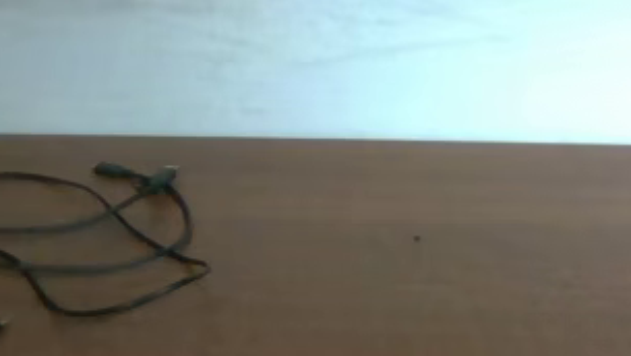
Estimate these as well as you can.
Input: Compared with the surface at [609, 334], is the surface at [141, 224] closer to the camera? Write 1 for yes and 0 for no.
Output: 0
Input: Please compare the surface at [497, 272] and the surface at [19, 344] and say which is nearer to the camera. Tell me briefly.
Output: the surface at [19, 344]
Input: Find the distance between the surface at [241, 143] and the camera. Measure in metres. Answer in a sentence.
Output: Its depth is about 0.613 m.
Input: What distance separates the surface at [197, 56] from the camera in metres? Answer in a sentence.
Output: I'd say 0.600 m.
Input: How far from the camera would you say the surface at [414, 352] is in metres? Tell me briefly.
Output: Maybe 0.366 m.
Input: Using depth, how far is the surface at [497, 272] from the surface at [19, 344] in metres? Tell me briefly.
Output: Estimated: 0.296 m.
